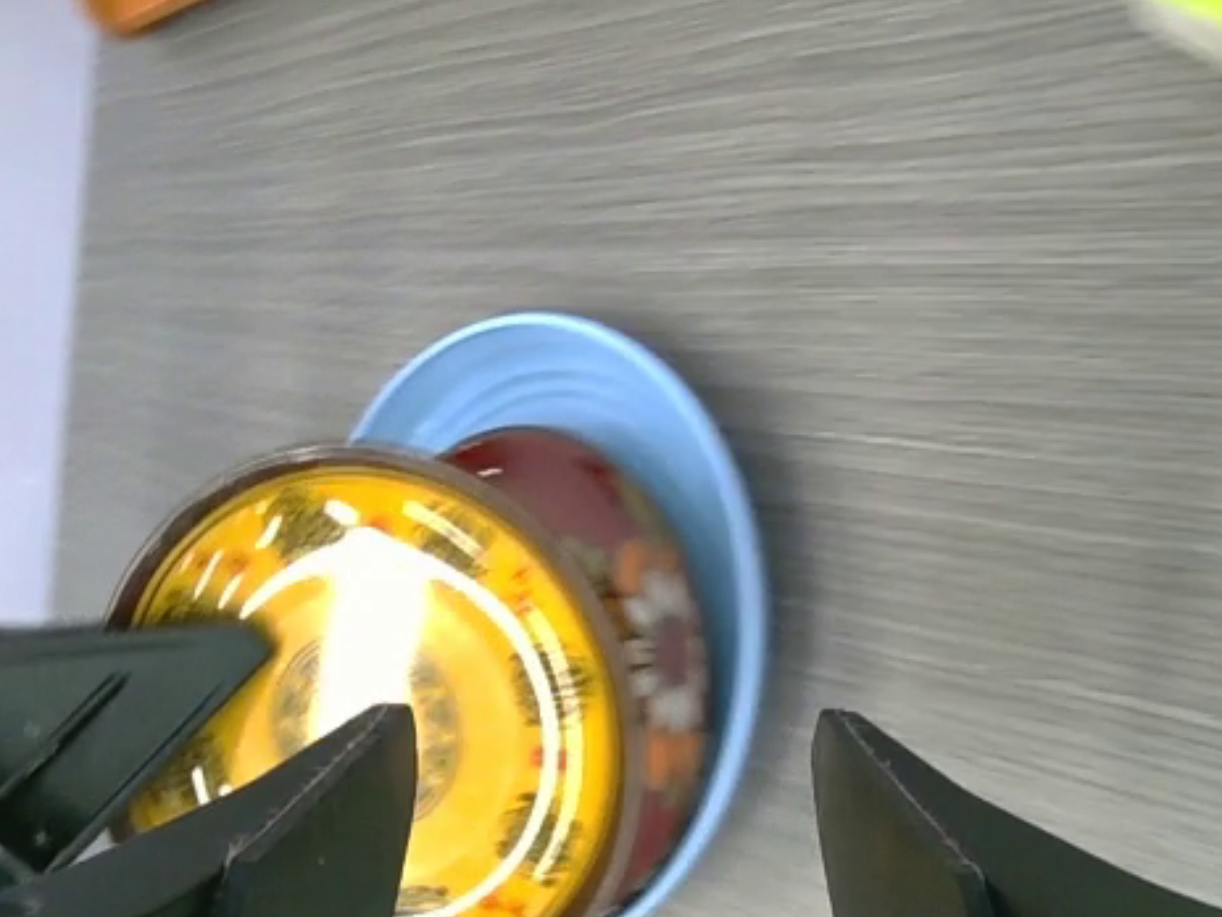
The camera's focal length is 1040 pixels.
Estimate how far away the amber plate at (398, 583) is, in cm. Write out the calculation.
Actual size ~ 15.1 cm
Opposite edges: (149, 542), (617, 892)
Size in pixels = sqrt((617 - 149)**2 + (892 - 542)**2) = 584 px
Distance = focal length * actual size / size in pixels = 1040 * 15.1 / 584 = 26.9 cm
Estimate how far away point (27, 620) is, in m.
0.628
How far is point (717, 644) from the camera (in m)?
0.278
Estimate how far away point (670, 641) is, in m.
0.275
